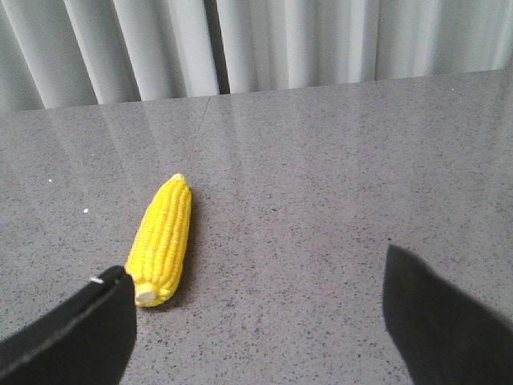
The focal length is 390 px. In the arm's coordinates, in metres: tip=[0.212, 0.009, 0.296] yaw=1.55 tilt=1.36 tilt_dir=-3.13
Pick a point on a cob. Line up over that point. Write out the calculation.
Cob: pixel (154, 265)
Where the gripper would land: below the image
Offset right in the image ≈ -0.109 m
Offset up in the image ≈ 0.162 m
Image right, in the arm's axes = (cos(yaw), sin(yaw)) = (cos(1.55), sin(1.55)) = (0.021, 1.000)
Image up, in the arm's axes = (-sin(yaw), cos(yaw)) = (-1.000, 0.021)
Move = offset right × image right + offset up × image up = -0.109 × (0.021, 1.000) + 0.162 × (-1.000, 0.021) = (-0.164, -0.106) m
New position = tip + move = (0.212, 0.009) + (-0.164, -0.106) = (0.048, -0.097) m
Distance to move = √((-0.164)² + (-0.106)²) = 0.195 m
Lined up to begin with (within 0.02 m)? 0.195 ≥ 0.02, so no
